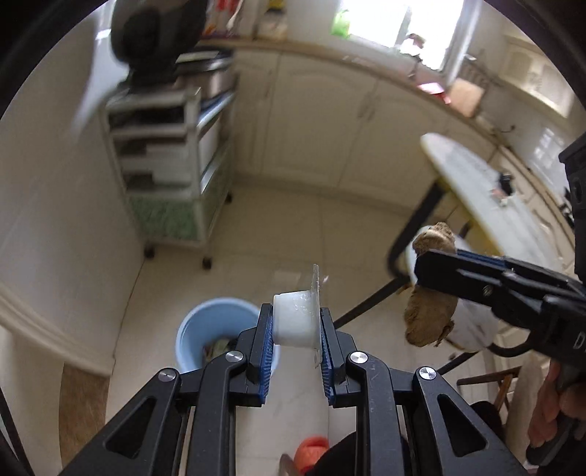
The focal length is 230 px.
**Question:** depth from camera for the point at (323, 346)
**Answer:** 8.8 centimetres

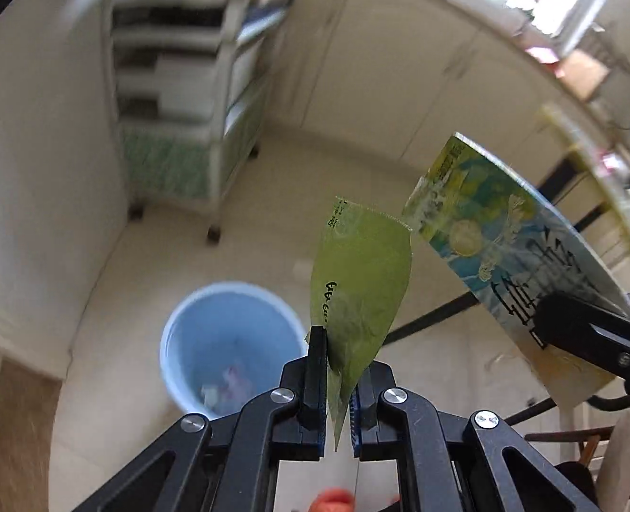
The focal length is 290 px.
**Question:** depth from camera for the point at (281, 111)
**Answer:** 108.7 centimetres

